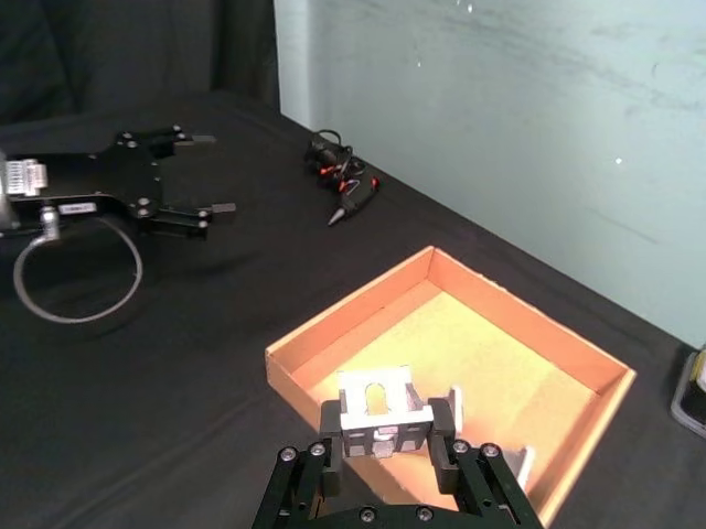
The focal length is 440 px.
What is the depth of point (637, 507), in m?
0.291
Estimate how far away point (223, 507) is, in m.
0.264
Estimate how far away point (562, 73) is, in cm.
64.9
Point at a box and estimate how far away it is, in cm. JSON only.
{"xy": [543, 388], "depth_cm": 35.7}
